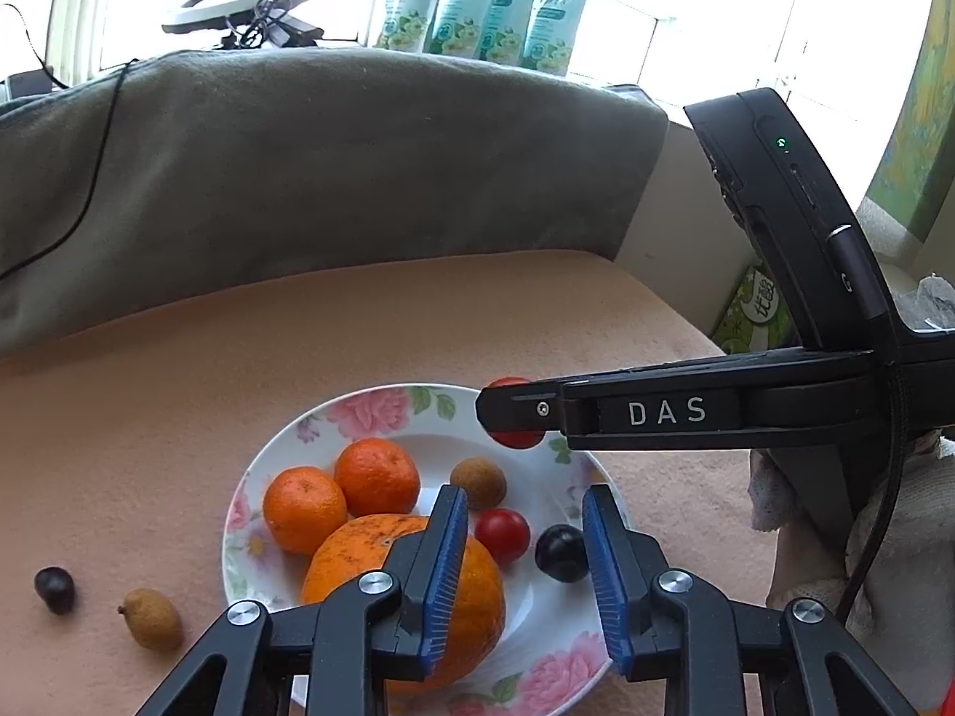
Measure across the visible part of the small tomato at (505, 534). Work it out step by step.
Physical span ≈ 2.6 cm
Opposite edges: (485, 511), (523, 555)
Span in the image = √((523 - 485)² + (555 - 511)²) = 58 px
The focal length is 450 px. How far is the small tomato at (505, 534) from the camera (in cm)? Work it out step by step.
Depth = focal length × physical span / span in the image = 450 × 2.6 / 58 = 20.2 cm
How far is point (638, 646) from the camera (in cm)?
6.4
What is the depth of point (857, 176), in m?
0.71
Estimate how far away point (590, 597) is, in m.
0.17
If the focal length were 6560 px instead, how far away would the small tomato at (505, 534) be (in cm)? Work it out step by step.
Depth = focal length × physical span / span in the image = 6560 × 2.6 / 58 = 294.1 cm
